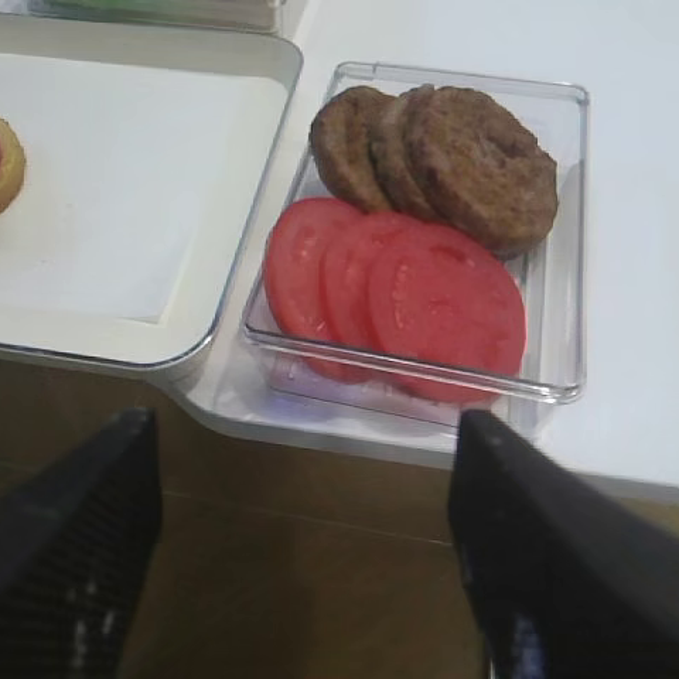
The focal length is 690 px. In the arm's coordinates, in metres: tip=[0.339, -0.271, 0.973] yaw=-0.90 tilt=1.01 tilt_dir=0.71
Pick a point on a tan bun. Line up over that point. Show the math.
Tan bun: at (3, 187)
Going straight down, the gripper lands at: (329, 648)
Gap right in the image ≈ -0.173 m
Gap up in the image ≈ 0.228 m
Image right, in the arm's axes = (cos(yaw), sin(yaw)) = (cos(-0.90), sin(-0.90)) = (0.622, -0.783)
Image up, in the arm's axes = (-sin(yaw), cos(yaw)) = (0.783, 0.622)
Move = gap right × image right + gap up × image up = -0.173 × (0.622, -0.783) + 0.228 × (0.783, 0.622) = (0.071, 0.277) m
New position = tip + move = (0.339, -0.271) + (0.071, 0.277) = (0.410, 0.006) m
Length of the move = √(0.071² + 0.277²) = 0.286 m
Already lined up (within 0.02 m)? 0.286 ≥ 0.02, so no
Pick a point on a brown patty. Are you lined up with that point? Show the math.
Brown patty: at (340, 128)
Going straight down, the gripper lands at: (329, 648)
Gap right in the image ≈ 0.010 m
Gap up in the image ≈ 0.220 m
Image right, in the arm's axes = (cos(yaw), sin(yaw)) = (cos(-0.90), sin(-0.90)) = (0.622, -0.783)
Image up, in the arm's axes = (-sin(yaw), cos(yaw)) = (0.783, 0.622)
Move = gap right × image right + gap up × image up = 0.010 × (0.622, -0.783) + 0.220 × (0.783, 0.622) = (0.178, 0.129) m
New position = tip + move = (0.339, -0.271) + (0.178, 0.129) = (0.517, -0.142) m
Length of the move = √(0.178² + 0.129²) = 0.220 m
Lined up (within 0.02 m)? 0.220 ≥ 0.02, so no
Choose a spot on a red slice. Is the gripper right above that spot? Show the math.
Red slice: at (443, 303)
Going straight down, the gripper lands at: (329, 648)
Gap right in the image ≈ 0.053 m
Gap up in the image ≈ 0.134 m
Image right, in the arm's axes = (cos(yaw), sin(yaw)) = (cos(-0.90), sin(-0.90)) = (0.622, -0.783)
Image up, in the arm's axes = (-sin(yaw), cos(yaw)) = (0.783, 0.622)
Move = gap right × image right + gap up × image up = 0.053 × (0.622, -0.783) + 0.134 × (0.783, 0.622) = (0.138, 0.042) m
New position = tip + move = (0.339, -0.271) + (0.138, 0.042) = (0.477, -0.229) m
Length of the move = √(0.138² + 0.042²) = 0.144 m
Lined up (within 0.02 m)? 0.144 ≥ 0.02, so no
